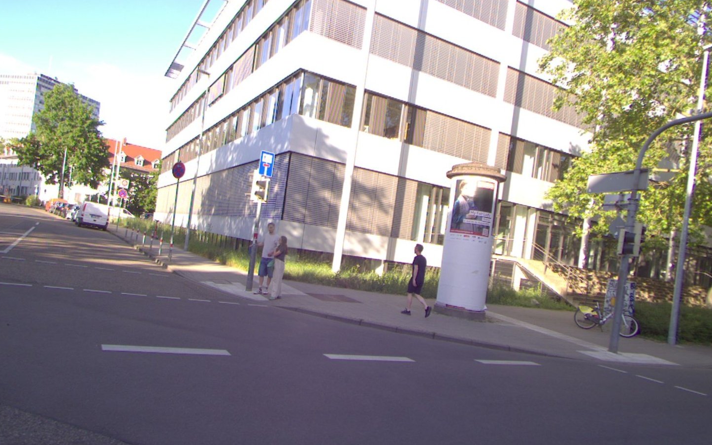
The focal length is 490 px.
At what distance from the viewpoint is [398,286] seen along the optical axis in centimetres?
1698

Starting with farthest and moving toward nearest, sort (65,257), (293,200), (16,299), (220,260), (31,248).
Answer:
(293,200)
(220,260)
(31,248)
(65,257)
(16,299)

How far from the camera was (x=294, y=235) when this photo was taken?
22645 millimetres

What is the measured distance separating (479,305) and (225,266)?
992cm

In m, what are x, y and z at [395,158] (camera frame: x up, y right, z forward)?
(3.15, 2.01, 25.27)

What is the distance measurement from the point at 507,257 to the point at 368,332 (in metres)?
22.0

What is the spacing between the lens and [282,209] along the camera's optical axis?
22589 millimetres

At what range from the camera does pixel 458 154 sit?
27.6m

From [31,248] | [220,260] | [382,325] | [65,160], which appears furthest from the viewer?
[65,160]

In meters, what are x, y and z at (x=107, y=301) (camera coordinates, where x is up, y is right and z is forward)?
(-1.34, -4.37, 8.31)

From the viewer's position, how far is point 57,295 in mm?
8122

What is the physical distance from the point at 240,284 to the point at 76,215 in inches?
1265

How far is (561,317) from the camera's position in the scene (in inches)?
705

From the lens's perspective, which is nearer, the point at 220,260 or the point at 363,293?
the point at 363,293

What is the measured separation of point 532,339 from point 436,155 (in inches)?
628

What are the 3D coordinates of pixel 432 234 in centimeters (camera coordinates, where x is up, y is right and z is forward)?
(-65, 433, 2798)

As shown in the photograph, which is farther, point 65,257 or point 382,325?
point 65,257

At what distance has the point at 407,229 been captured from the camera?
25.9 meters

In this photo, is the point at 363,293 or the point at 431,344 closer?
the point at 431,344

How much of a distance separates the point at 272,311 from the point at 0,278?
5.24 meters

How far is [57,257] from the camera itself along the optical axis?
14087 millimetres

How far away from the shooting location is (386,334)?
32.3ft

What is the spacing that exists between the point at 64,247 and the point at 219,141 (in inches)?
778
